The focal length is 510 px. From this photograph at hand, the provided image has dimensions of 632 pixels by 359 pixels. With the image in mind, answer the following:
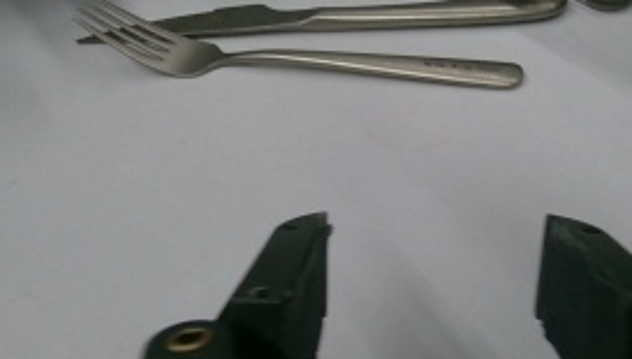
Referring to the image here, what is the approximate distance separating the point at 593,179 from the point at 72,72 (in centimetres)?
23.5

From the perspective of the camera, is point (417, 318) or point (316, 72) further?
point (316, 72)

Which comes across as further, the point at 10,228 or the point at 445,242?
the point at 10,228

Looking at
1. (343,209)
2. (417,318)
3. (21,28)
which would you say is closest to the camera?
(417,318)

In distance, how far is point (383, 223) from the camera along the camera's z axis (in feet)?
0.529

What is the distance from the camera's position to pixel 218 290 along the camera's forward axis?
0.529ft

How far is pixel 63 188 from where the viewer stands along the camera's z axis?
0.209 m

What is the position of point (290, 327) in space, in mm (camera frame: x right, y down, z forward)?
(-3, 20, 68)

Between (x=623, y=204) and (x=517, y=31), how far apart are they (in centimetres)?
9.2

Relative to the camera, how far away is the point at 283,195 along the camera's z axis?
0.179 m

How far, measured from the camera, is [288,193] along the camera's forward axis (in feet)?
0.589

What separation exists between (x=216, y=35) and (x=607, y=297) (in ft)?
0.716

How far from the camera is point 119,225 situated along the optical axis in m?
0.190

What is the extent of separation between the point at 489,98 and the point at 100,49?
19.1 cm

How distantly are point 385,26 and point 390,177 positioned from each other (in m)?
0.081

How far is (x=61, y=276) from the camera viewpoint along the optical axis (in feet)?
0.596

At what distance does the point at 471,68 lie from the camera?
192mm

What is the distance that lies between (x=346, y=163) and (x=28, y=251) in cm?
11.8

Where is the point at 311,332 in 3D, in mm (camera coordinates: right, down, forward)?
(-1, 25, 80)

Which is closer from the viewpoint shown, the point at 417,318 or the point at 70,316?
the point at 417,318

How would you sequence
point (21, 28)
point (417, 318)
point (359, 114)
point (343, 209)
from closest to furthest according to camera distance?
point (417, 318), point (343, 209), point (359, 114), point (21, 28)

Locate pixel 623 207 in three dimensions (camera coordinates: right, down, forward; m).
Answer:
(0.094, 0.008, 0.142)

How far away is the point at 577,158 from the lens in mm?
157
